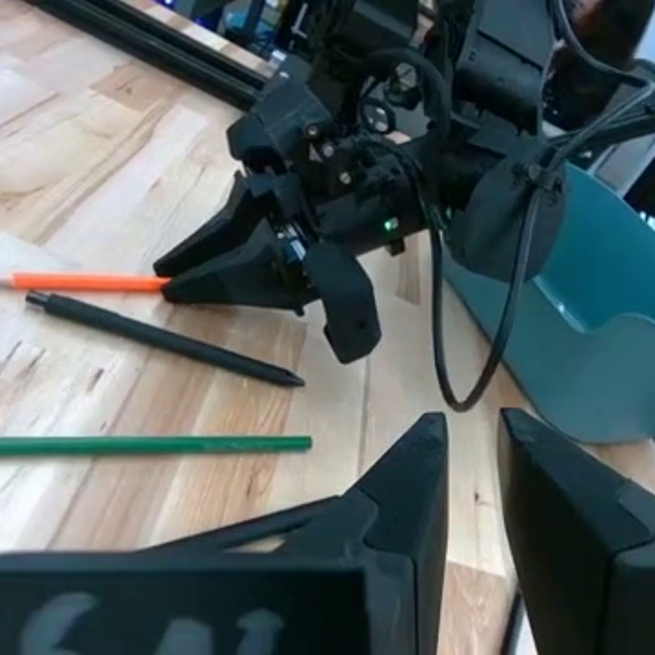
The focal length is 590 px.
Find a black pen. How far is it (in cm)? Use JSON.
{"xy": [59, 306], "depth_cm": 29.3}
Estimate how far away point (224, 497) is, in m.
0.269
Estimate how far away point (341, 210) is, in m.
0.319
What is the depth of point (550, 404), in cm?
44.0
